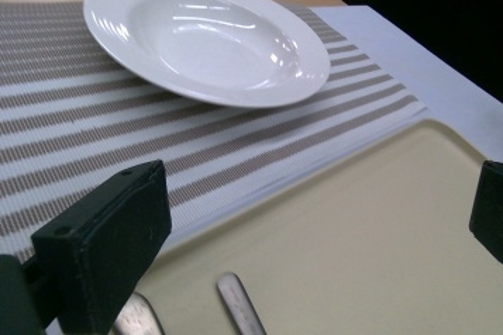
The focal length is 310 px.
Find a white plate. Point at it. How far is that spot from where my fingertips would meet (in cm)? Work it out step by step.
Where the fingertips would meet: pixel (314, 171), depth ≈ 11.2 cm
White plate: pixel (207, 45), depth ≈ 30.5 cm
Ahead = object depth - fingertip depth = 30.5 - 11.2 = 19.3 cm
Right of the fingertips ≈ -8.9 cm
Down from the fingertips ≈ -12.3 cm
Distance = sqrt(ahead^2 + right^2 + down^2) = sqrt(19.3^2 + (-8.9)^2 + (-12.3)^2) = 24.6 cm
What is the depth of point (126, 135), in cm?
21.1
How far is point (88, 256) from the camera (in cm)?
5.6
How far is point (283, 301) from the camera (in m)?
0.171
